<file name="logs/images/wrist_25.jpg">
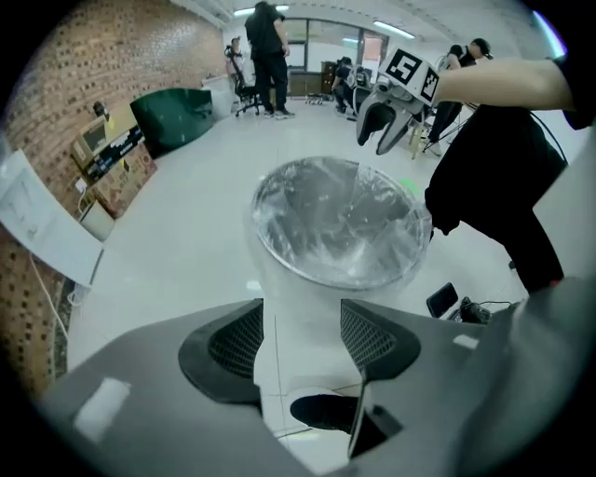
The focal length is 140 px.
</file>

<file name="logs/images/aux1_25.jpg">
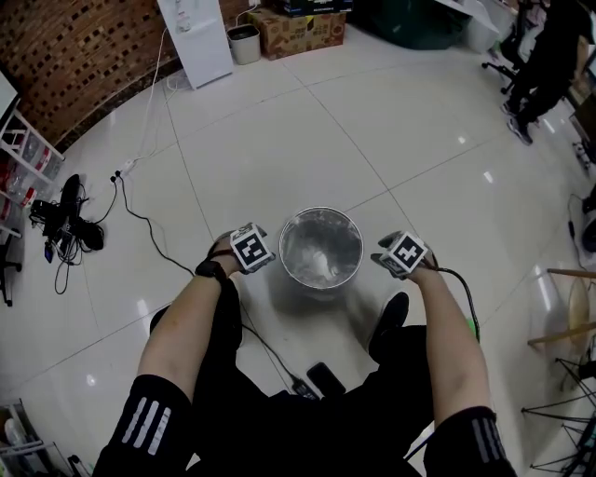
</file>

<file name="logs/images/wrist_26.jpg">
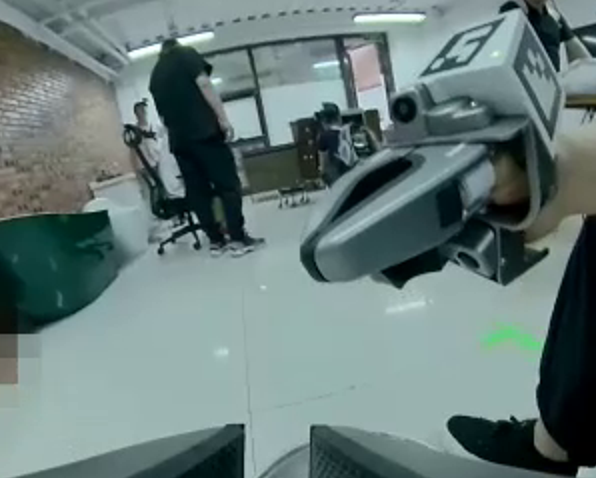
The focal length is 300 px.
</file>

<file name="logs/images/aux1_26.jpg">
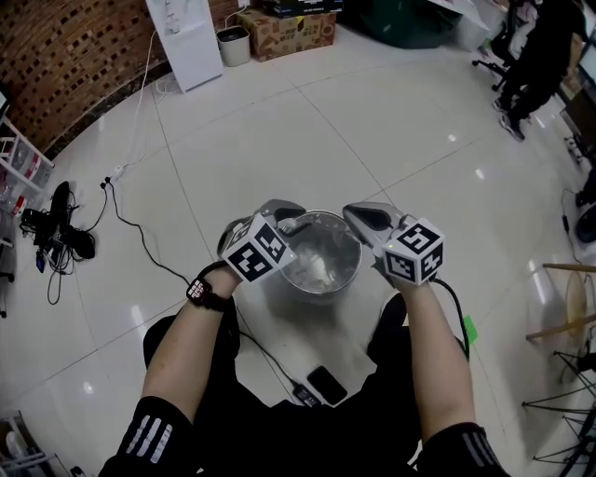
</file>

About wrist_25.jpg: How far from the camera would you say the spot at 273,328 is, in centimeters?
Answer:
34.0
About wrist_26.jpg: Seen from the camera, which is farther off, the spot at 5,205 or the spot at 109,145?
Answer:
spot at 109,145
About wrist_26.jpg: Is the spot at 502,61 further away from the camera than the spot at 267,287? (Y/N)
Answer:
N
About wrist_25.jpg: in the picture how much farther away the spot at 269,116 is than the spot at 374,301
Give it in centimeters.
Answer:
107.2
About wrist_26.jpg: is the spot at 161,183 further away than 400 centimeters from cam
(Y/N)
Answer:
N
